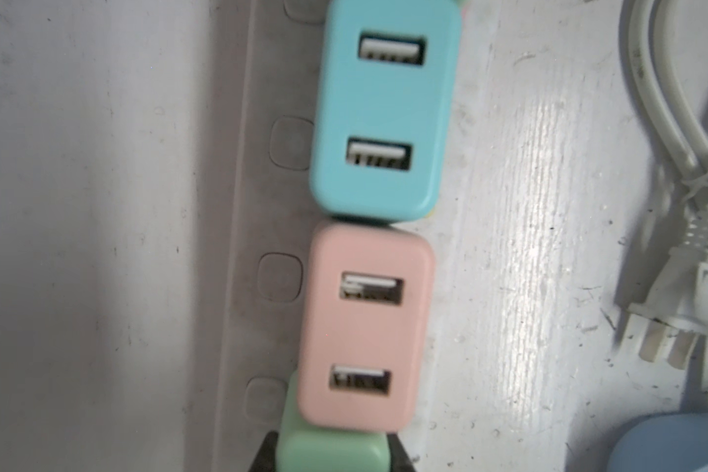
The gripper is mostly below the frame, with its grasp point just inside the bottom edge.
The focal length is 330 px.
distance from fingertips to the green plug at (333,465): 2.3 centimetres
